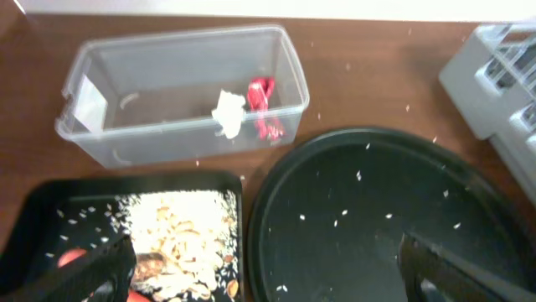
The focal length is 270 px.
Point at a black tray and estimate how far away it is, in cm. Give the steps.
Position in the image: (332, 262)
Endpoints: (252, 215), (515, 215)
Size in pixels = 515 - 252 = 263 px
Actual size ≈ 35.1 cm
Distance = focal length * actual size / size in pixels = 270 * 35.1 / 263 = 36.0 cm
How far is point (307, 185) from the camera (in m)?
0.391
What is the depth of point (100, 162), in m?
0.378
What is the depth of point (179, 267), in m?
0.321
